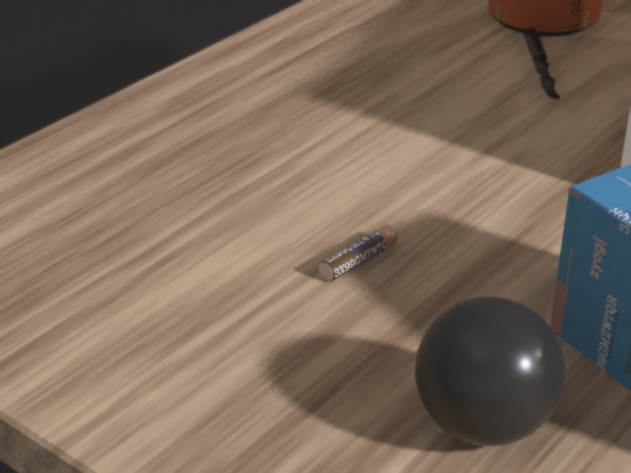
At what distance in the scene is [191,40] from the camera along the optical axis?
8.154ft

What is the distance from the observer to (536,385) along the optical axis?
43.9 centimetres

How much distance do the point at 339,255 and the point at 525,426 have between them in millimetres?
145

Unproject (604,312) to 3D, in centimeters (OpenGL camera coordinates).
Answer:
(11.7, -3.1, -49.4)

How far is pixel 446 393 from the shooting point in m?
0.444

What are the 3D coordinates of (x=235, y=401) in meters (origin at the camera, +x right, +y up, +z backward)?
(-0.032, -0.067, -0.492)

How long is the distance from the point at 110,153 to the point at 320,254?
14.8cm

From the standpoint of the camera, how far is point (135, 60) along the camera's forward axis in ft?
7.902

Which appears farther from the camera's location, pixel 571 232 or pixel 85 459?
pixel 571 232

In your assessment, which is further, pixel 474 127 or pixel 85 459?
pixel 474 127

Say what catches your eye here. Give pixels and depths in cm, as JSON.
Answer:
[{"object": "battery", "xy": [358, 252], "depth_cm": 56.4}, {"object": "ball", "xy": [490, 371], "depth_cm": 43.6}]

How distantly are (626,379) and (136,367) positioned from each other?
20.2 centimetres

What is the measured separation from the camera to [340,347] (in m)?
0.520

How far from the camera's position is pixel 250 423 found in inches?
18.94

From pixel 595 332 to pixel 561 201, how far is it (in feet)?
0.421

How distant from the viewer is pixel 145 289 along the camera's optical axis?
1.821 feet

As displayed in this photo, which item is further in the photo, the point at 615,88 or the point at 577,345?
the point at 615,88

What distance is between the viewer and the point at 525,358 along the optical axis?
0.438m
